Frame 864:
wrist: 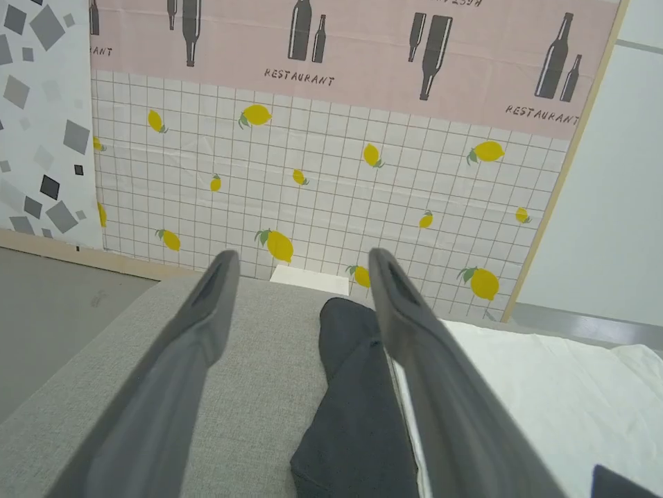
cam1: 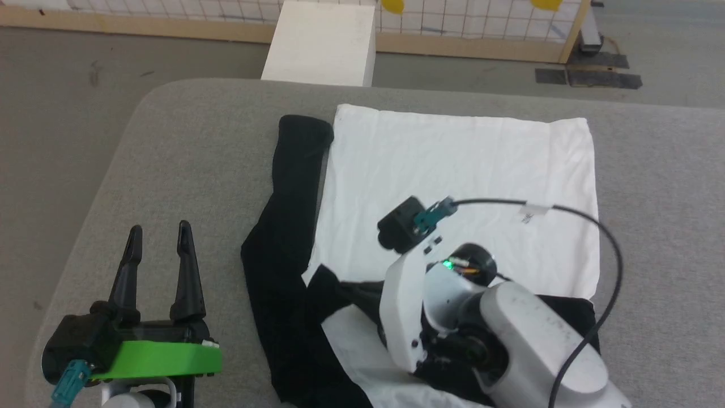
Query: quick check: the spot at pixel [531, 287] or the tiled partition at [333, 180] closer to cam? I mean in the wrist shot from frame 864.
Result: The tiled partition at [333, 180]
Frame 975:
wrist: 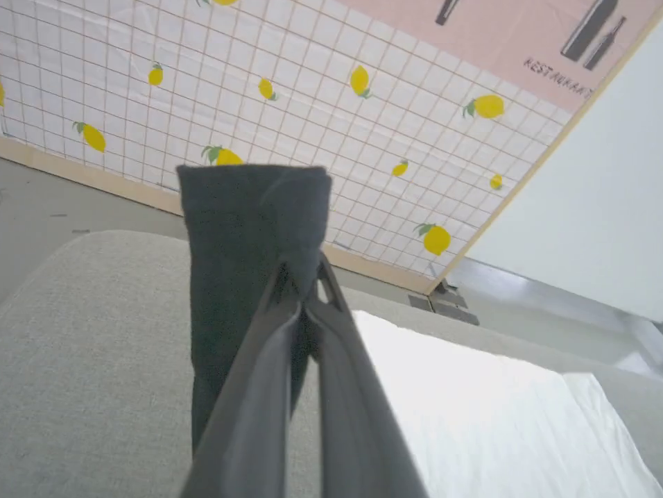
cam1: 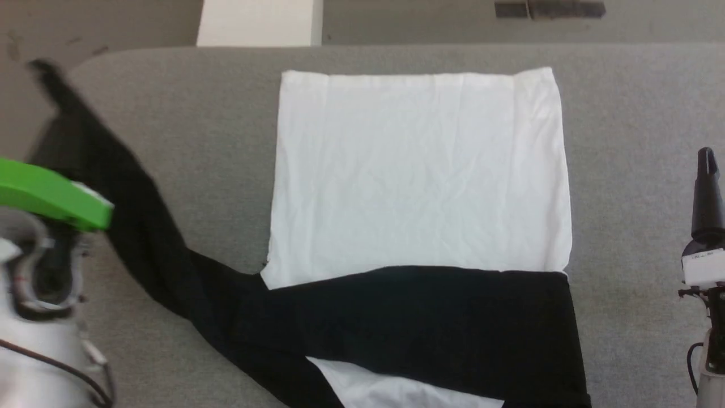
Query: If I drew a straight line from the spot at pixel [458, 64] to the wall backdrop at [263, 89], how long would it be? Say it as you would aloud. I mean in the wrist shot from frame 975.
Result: Forty-one centimetres
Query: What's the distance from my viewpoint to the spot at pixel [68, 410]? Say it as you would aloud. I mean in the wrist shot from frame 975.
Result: Twenty-two centimetres
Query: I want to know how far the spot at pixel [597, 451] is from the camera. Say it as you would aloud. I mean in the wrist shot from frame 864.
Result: Thirty-one centimetres
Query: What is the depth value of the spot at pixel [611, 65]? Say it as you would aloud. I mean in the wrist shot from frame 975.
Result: Seventy-two centimetres
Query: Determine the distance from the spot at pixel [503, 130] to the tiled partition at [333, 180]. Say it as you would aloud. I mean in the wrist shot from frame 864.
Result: Forty-three centimetres
